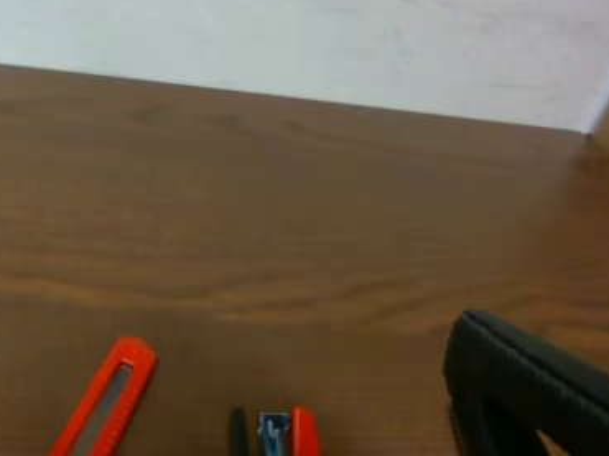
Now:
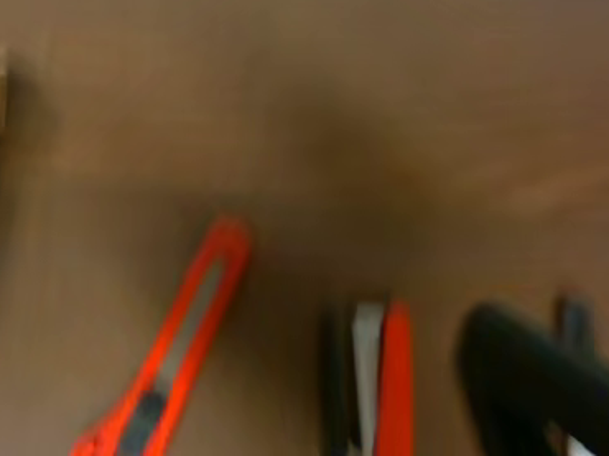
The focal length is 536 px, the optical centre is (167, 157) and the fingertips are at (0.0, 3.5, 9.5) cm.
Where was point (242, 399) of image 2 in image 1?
out of view
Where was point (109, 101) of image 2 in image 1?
[24, 232]
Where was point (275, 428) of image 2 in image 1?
out of view
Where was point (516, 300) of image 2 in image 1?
[414, 411]
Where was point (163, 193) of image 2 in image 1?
[70, 311]
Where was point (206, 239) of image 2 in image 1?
[112, 351]
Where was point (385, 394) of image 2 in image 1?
out of view
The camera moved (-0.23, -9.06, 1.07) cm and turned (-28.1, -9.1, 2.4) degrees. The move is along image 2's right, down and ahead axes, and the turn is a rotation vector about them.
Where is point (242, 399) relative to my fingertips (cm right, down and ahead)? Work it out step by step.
Same point in image 1: out of view, so can't triangulate
Estimated depth ≈ 25.7 cm
Right of the camera = (x - centre x) × depth / focal length = (242 - 167) × 25.7 / 536 = 3.6 cm
Down from the camera = (y - centre y) × depth / focal length = (399 - 157) × 25.7 / 536 = 11.6 cm
From the fingertips = (right, down, depth) - fingertips = (3.6, 11.6, 25.7) - (0.0, 3.5, 9.5) = (3.6, 8.1, 16.2) cm
Between the fingers? no
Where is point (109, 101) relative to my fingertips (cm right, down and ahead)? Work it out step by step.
Same point in image 1: (24, 232)
Lens distortion: small
Corrected for the turn = (24, 232) rotated by (28.1, 9.1, -2.4) degrees = (106, -34)
Parallax in y = -34 - 101 = -135 px
Pixels from centre = -34 - 157 = -191 px
Depth = (focal length × move down - pixels from centre × move ahead) / parallax = (536 × (-9.06) - (-191) × 1.07) / (-135) = (-4856.16 - (-204.37)) / (-135) = -4651.79 / (-135) = 34.5 cm
Right of the camera = (x - centre x) × depth / focal length = (109 - 167) × 34.5 / 536 = -3.7 cm
Down from the camera = (y - centre y) × depth / focal length = (101 - 157) × 34.5 / 536 = -3.6 cm
From the fingertips = (right, down, depth) - fingertips = (-3.7, -3.6, 34.5) - (0.0, 3.5, 9.5) = (-3.7, -7.1, 25.0) cm
Between the fingers? no
